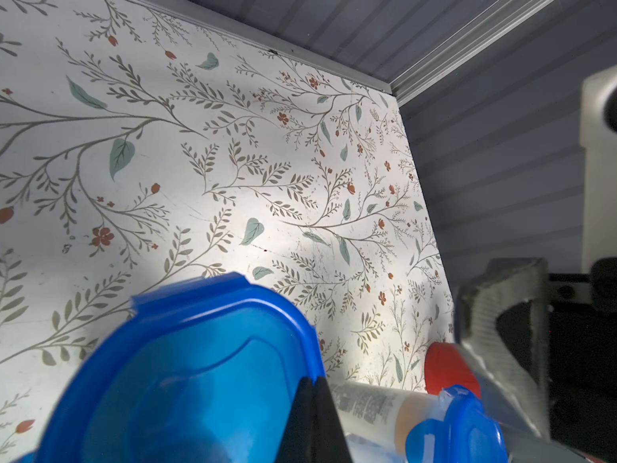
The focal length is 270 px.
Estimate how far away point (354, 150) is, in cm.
40.3
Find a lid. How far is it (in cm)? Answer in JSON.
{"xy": [195, 405], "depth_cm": 8.8}
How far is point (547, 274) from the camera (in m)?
0.109
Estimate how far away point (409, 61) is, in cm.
50.5
